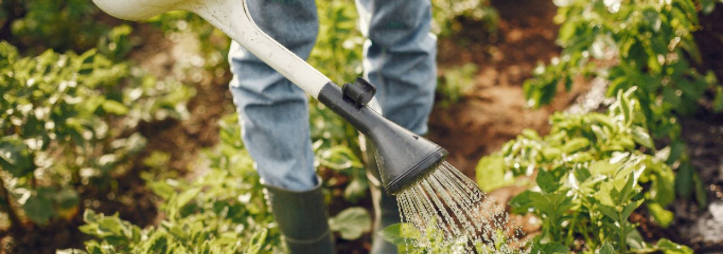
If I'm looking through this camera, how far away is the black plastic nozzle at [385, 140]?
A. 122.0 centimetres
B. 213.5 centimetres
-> A
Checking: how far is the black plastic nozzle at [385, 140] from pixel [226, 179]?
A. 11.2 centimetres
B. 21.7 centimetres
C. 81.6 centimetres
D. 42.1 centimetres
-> D
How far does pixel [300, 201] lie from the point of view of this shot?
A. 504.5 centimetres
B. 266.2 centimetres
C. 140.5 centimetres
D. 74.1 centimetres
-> C
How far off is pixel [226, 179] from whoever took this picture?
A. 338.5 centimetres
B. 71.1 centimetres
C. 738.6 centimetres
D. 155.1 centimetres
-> D
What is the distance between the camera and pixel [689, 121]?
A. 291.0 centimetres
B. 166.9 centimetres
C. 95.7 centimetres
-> B
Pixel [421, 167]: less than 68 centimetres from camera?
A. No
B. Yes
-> A
